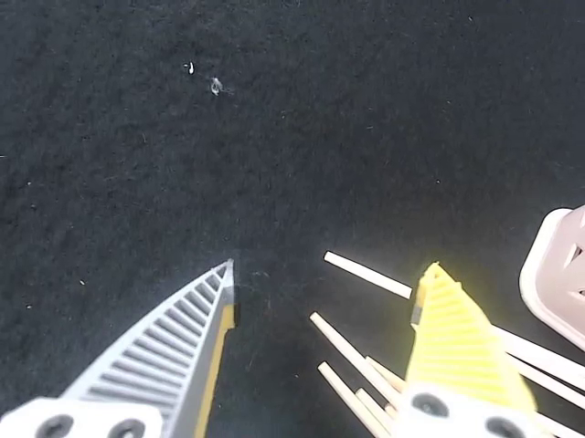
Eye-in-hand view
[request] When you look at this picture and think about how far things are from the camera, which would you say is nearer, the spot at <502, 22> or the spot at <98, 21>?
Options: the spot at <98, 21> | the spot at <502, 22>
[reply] the spot at <98, 21>
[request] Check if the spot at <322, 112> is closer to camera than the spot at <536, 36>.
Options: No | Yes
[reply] Yes
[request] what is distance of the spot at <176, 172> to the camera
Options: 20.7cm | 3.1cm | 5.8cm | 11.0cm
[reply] 20.7cm
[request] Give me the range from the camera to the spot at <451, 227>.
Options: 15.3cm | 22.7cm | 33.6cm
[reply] 22.7cm
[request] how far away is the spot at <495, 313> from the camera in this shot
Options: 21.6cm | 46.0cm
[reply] 21.6cm
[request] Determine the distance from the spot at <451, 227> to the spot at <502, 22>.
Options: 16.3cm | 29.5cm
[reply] 16.3cm
